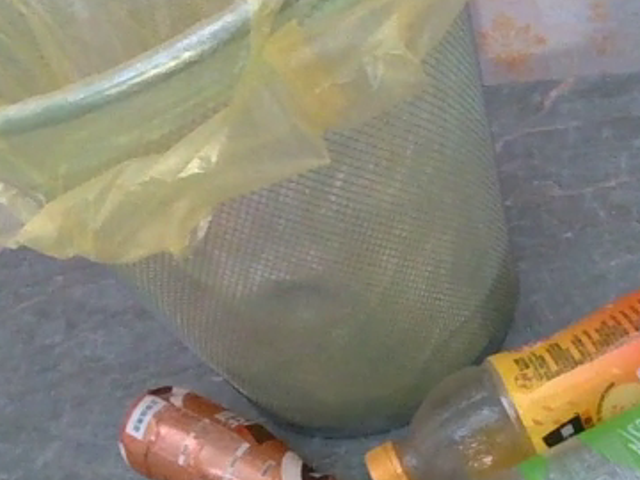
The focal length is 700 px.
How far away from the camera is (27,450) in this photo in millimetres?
522

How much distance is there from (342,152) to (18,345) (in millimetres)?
469

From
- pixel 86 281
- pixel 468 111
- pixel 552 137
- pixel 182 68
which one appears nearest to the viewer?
pixel 182 68

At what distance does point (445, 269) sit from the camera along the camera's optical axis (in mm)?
346

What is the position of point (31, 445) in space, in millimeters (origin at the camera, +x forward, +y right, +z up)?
(526, -225, -160)

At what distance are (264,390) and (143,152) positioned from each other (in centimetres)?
18.8

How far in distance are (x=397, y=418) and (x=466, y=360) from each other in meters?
0.054

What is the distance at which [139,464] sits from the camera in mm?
409

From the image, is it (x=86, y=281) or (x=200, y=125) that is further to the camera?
(x=86, y=281)

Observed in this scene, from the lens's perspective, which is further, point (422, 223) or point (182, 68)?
point (422, 223)

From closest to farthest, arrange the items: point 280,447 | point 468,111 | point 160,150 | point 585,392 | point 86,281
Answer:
point 160,150
point 468,111
point 585,392
point 280,447
point 86,281

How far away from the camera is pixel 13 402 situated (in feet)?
1.862

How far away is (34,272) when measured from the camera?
0.686 meters

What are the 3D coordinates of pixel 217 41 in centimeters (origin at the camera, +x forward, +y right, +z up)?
(22.5, -3.3, 6.3)

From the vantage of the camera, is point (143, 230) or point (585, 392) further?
point (585, 392)

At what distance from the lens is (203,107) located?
0.240 meters

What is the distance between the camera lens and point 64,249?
0.268 meters

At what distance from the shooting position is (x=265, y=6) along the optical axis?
22.1cm

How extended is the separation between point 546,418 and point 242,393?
0.634ft

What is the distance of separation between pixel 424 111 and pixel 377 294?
3.99 inches

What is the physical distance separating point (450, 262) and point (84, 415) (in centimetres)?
33.0

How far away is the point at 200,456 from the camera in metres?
0.387

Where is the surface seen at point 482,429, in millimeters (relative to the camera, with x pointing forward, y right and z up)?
(338, 80, -93)
